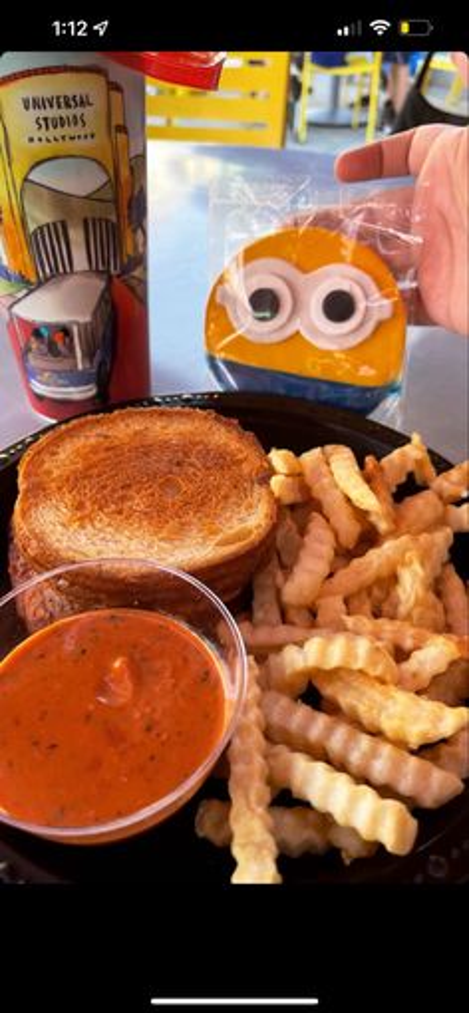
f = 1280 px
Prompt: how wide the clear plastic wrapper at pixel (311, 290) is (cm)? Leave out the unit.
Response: 12.0

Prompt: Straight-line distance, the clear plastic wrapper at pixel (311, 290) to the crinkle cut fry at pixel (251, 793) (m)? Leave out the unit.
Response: 0.302

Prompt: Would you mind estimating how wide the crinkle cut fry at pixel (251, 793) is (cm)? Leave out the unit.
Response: 1.4

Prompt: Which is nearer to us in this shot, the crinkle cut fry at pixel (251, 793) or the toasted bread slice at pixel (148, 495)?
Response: crinkle cut fry

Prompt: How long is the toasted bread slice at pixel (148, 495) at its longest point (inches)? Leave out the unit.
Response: 4.7

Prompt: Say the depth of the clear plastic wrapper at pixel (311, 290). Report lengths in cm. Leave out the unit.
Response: 68.2

